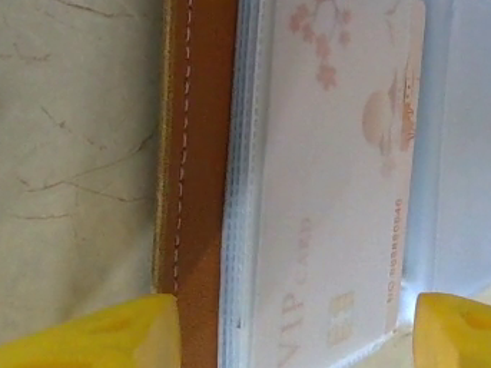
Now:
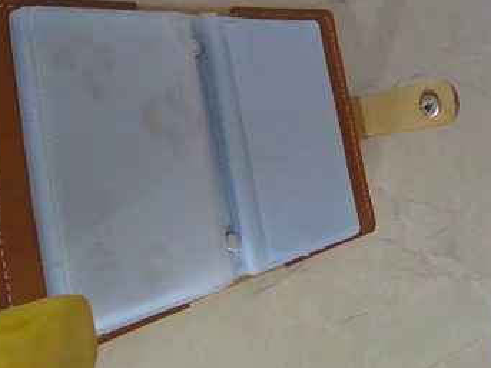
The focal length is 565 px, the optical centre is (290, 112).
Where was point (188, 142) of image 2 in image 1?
[397, 156]
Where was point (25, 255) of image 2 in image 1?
[202, 308]
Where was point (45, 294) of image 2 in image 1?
[216, 362]
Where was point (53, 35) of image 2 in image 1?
out of view
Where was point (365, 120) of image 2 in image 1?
out of view
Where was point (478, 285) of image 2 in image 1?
out of view
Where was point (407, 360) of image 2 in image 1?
out of view
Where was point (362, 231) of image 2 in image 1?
out of view
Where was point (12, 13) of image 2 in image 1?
out of view
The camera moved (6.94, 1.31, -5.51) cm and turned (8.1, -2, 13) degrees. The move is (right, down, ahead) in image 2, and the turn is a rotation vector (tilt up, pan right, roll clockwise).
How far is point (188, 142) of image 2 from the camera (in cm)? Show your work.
In image 1: (397, 156)
Lens distortion: small
With the camera's turn undone = (397, 156) rotated by (-8.1, 2, -13) degrees = (436, 209)
Disparity in x = 436 − 188 = 248 px
Pixels from centre = 436 − 290 = 146 px
Depth = (focal length × move right − pixels from centre × move ahead) / disparity = (565 × 6.94 − 146 × (-5.51)) / 248 = (3921.1 − (-804.46)) / 248 = 4725.56 / 248 = 19.1 cm
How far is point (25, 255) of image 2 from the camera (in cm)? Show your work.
In image 1: (202, 308)
Lens distortion: small
With the camera's turn undone = (202, 308) rotated by (-8.1, 2, -13) degrees = (275, 415)
Disparity in x = 275 − 25 = 250 px
Pixels from centre = 275 − 290 = -15 px
Depth = (focal length × move right − pixels from centre × move ahead) / disparity = (565 × 6.94 − (-15) × (-5.51)) / 250 = (3921.1 − 82.65) / 250 = 3838.45 / 250 = 15.4 cm
